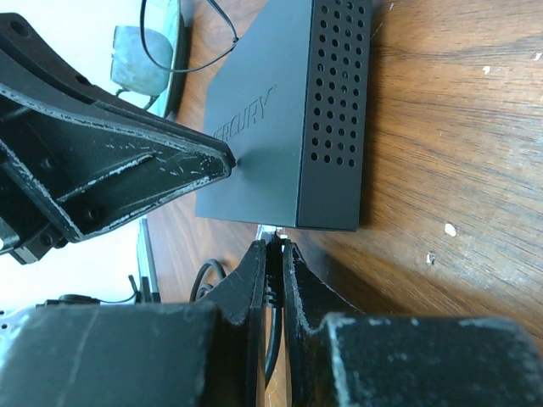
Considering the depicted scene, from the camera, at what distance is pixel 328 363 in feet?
0.12

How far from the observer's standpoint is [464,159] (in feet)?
0.30

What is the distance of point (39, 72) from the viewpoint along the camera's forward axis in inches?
5.75

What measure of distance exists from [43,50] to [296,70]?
0.13 meters

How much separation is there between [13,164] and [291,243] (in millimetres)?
123

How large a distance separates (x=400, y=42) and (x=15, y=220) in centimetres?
17.4

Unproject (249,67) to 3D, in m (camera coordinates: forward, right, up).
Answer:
(0.158, -0.014, 0.067)

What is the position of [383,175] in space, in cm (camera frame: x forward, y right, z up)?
(11.8, 3.7, 1.2)

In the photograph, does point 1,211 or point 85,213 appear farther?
point 85,213

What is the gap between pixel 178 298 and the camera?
0.39 meters

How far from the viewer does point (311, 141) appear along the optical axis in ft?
0.35

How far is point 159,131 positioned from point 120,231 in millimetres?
687

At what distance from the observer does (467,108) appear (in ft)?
0.30

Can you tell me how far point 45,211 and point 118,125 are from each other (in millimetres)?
55

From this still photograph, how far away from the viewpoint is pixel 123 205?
0.17 meters

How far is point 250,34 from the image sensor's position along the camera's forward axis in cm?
16.0

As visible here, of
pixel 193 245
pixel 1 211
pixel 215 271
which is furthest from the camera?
pixel 193 245

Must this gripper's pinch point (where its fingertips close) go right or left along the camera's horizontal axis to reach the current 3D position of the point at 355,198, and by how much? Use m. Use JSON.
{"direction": "right", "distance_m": 0.028}

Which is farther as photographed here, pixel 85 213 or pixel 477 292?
pixel 85 213

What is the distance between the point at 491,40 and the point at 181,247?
36.2cm

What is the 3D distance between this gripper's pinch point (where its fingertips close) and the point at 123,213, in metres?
0.08

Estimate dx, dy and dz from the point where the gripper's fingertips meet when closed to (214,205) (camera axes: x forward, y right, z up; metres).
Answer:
(0.044, -0.036, 0.020)

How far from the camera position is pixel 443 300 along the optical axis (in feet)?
0.31

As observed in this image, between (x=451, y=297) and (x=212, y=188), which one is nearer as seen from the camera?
(x=451, y=297)

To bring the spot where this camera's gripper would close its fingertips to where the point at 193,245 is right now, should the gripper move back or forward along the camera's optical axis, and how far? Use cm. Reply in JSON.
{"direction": "forward", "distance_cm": 19.5}

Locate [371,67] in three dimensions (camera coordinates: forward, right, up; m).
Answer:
(0.129, 0.036, 0.055)

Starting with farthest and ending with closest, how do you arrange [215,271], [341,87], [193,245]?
1. [193,245]
2. [215,271]
3. [341,87]
